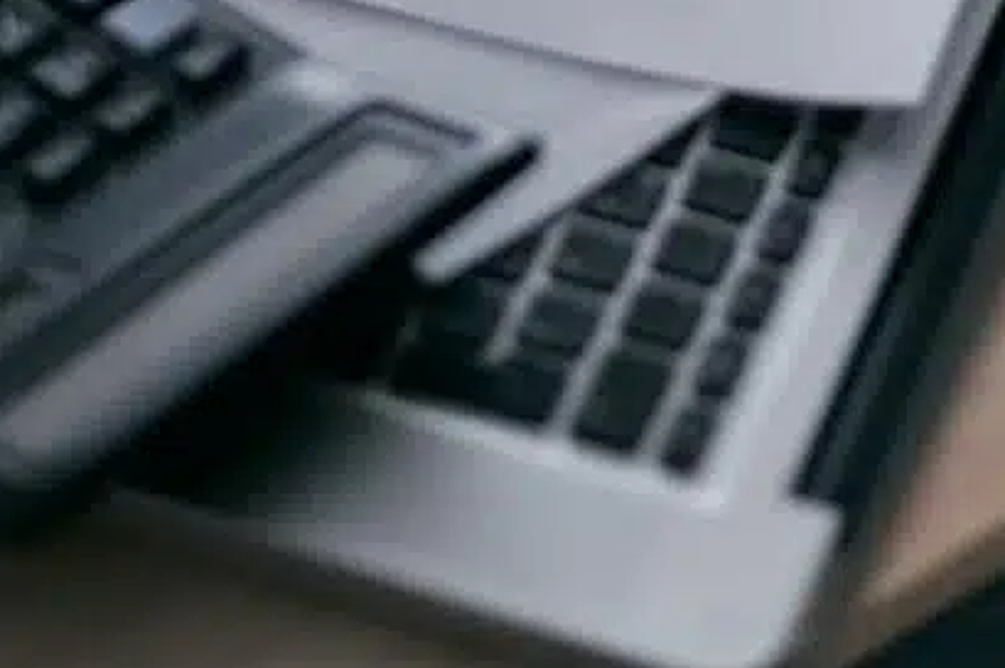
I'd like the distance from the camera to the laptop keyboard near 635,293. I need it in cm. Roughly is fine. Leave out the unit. 83
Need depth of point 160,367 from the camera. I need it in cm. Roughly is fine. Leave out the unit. 79
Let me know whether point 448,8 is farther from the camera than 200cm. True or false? False.
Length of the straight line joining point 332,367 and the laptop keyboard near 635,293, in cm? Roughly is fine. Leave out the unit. 6
